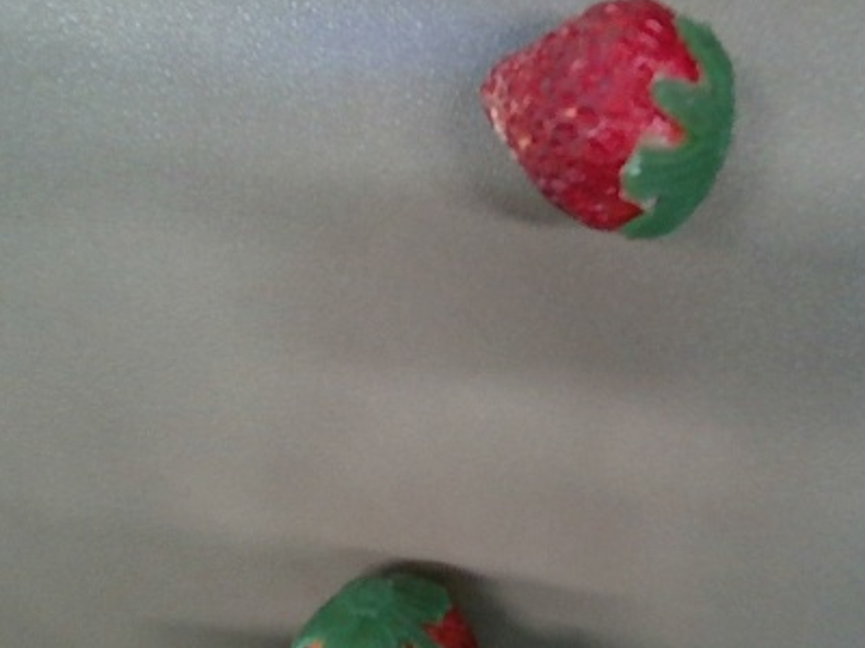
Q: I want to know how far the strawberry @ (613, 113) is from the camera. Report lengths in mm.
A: roughly 108mm
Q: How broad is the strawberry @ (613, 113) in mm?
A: roughly 30mm
